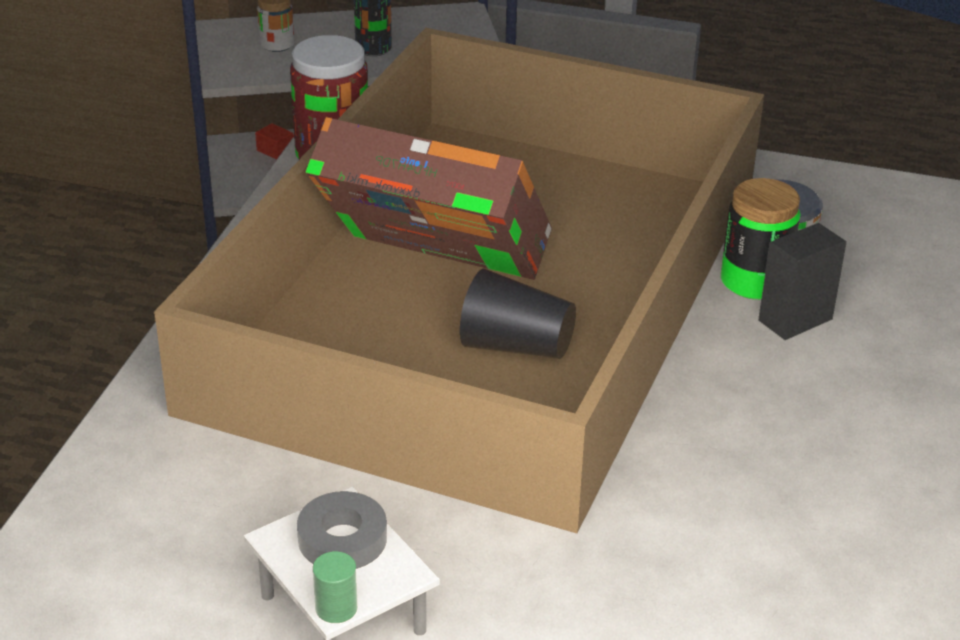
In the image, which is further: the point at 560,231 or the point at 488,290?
the point at 560,231

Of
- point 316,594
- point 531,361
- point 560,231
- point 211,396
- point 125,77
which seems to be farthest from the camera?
point 125,77

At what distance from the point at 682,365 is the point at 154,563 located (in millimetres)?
541

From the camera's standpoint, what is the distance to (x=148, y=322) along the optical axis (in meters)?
3.099

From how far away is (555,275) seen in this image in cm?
168.4

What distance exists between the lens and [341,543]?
1.252 metres

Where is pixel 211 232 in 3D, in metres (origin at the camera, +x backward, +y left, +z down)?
(-2.959, 0.490, -0.160)

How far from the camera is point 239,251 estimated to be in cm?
152.9

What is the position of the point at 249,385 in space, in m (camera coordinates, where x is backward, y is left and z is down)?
(-1.434, 0.204, 0.058)

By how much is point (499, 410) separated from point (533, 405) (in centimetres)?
2.9

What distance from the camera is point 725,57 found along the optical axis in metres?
4.003

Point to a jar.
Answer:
(754, 231)

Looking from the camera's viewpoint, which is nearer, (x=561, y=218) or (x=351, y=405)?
(x=351, y=405)

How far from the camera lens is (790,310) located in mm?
1582

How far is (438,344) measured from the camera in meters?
1.587

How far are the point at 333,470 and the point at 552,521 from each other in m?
0.204

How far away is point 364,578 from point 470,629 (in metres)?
0.105

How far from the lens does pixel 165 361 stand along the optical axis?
4.786ft
